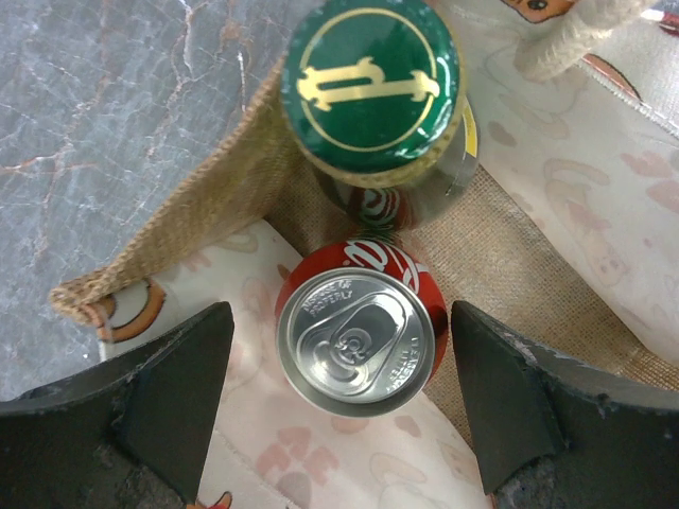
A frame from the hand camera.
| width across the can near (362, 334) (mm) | 58 |
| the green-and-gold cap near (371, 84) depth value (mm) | 54 |
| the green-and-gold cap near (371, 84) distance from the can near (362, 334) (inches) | 4 |
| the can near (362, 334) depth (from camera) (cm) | 14 |
